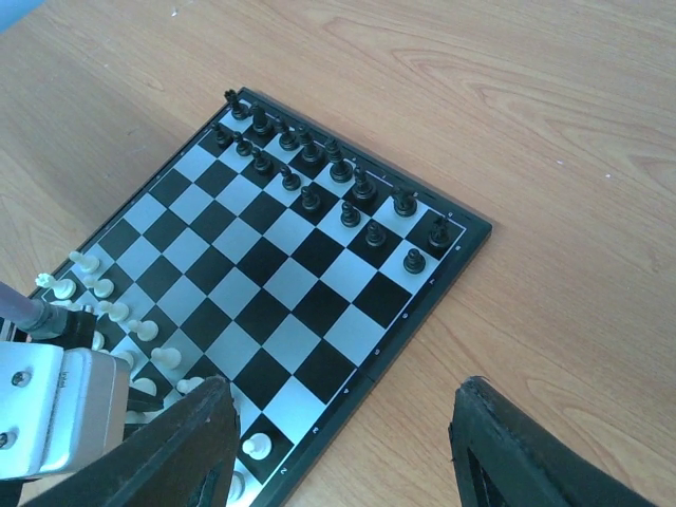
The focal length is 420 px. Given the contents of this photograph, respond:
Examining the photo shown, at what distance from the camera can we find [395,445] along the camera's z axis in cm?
27.0

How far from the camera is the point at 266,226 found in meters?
0.340

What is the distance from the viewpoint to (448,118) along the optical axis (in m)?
0.368

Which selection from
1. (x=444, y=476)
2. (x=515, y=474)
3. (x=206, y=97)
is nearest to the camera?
(x=515, y=474)

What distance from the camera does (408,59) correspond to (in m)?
0.408

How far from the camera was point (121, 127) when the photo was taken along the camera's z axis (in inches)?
17.70

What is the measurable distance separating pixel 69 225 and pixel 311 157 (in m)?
0.255

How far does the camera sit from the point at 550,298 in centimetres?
28.8

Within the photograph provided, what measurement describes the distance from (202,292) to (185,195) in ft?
0.322

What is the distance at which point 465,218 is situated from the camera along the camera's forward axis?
0.309m

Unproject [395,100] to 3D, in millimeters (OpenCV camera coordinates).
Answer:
(54, -143, 389)

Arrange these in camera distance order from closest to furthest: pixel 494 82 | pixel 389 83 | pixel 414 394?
pixel 414 394
pixel 494 82
pixel 389 83

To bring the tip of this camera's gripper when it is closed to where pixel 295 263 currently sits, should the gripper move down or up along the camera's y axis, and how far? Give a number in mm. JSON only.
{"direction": "up", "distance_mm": 25}

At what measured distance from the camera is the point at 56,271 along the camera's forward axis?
365mm

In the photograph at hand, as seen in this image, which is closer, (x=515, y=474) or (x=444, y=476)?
(x=515, y=474)

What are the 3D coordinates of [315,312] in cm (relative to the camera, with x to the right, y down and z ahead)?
(-1.7, 4.3, 30.1)

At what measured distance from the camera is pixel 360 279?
0.305m

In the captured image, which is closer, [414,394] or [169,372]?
[414,394]

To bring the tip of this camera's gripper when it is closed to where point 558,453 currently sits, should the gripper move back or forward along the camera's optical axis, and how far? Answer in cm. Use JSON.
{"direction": "back", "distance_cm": 3.6}

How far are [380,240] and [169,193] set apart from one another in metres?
0.202

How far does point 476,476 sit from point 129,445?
2.48 inches

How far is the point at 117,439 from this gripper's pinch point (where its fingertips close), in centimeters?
10.9

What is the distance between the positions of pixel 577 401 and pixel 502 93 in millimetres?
262

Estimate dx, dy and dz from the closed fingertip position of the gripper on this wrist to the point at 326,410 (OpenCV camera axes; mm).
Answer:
(-9, 70, 177)

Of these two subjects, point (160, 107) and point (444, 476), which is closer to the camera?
point (444, 476)

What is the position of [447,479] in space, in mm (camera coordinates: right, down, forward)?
(68, 141, 257)

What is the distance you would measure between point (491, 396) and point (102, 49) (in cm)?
61.8
